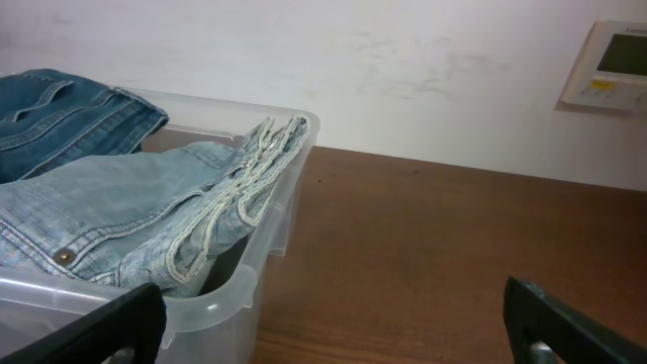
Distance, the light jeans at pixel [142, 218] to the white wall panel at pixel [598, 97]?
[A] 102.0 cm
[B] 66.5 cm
[B]
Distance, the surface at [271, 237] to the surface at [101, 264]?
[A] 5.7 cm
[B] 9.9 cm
[B]
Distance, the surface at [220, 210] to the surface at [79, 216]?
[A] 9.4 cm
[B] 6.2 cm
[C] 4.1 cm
[A]
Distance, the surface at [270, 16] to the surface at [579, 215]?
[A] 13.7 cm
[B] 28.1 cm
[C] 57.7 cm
[C]
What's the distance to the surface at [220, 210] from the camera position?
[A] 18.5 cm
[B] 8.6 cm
[A]
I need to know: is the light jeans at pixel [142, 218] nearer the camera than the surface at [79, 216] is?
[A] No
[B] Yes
[A]
